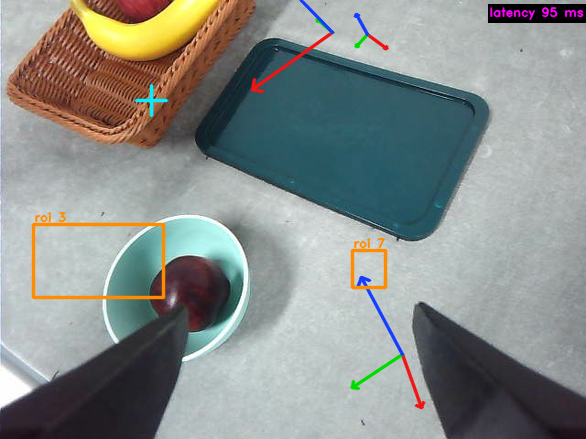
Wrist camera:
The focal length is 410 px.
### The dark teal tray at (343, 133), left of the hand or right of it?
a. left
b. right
b

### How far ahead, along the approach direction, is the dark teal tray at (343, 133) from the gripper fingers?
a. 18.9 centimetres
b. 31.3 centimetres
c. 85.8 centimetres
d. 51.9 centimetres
b

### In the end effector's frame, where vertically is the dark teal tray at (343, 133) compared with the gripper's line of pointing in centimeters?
0.2 centimetres up

